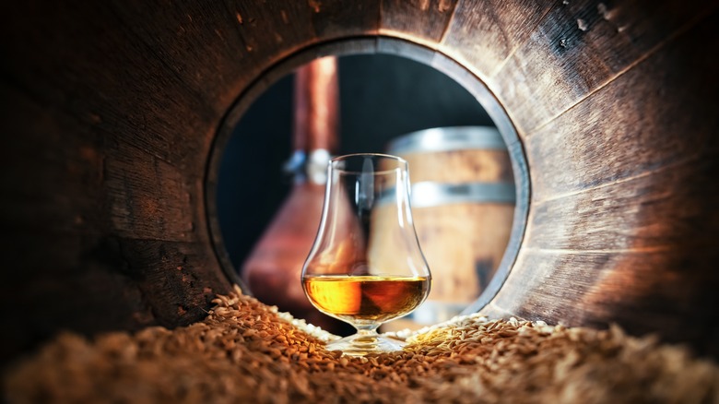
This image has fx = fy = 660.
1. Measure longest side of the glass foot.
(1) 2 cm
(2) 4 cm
2
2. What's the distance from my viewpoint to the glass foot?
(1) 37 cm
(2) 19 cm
1
